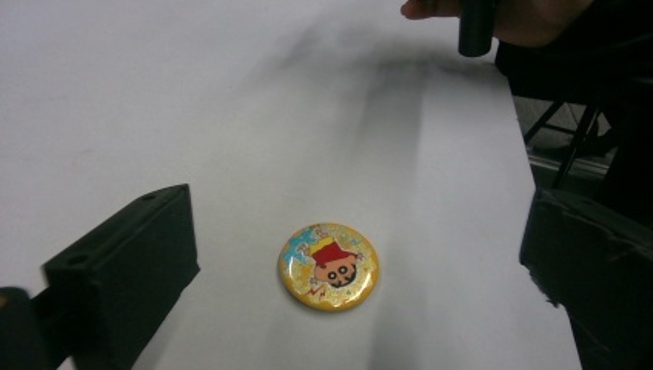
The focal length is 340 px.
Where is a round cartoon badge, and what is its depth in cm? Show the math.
Position in the image: (327, 258)
Endpoints: (279, 267), (378, 267)
Apparent span = 378 − 279 = 99 px
True span ≈ 4.4 cm
Distance = focal length × true span / apparent span = 340 × 4.4 / 99 = 15.1 cm
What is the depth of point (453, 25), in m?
0.35
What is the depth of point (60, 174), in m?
0.17
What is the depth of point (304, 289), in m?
0.14
